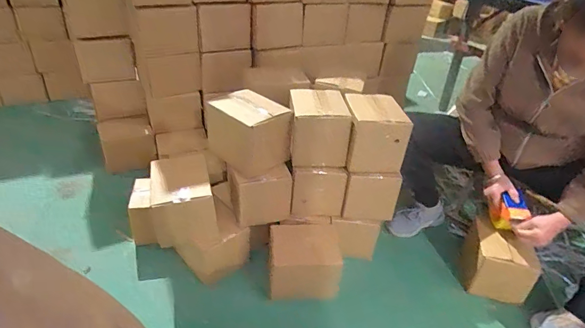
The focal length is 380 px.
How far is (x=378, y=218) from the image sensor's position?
1.171 metres

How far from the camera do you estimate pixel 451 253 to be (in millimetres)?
1301

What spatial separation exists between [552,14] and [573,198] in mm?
492

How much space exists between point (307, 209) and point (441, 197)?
52.7 cm

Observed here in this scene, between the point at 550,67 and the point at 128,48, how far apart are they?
54.81 inches

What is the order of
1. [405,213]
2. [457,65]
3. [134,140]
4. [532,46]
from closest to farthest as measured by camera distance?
[532,46]
[405,213]
[134,140]
[457,65]

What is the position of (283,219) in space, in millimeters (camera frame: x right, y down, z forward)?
(-27, 172, 1184)

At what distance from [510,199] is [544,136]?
0.204 metres

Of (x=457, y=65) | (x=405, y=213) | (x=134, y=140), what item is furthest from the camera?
(x=457, y=65)

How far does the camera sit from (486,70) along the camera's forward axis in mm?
1112

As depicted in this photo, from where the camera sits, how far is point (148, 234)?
46.98 inches

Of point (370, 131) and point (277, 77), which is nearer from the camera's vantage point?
point (370, 131)

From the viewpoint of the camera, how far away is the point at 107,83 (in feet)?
5.178

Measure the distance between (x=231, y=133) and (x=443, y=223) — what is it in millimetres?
819

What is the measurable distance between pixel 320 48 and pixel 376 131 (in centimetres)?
66.2

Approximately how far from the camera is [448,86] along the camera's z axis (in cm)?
214.4

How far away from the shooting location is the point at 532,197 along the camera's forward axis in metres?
1.423

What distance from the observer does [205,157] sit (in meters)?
1.345

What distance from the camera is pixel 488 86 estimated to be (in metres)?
1.125

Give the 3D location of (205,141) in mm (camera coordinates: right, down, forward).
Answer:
(-331, -83, 1451)

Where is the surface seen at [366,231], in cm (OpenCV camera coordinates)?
(22.9, 20.9, 119.2)

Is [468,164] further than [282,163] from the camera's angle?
Yes
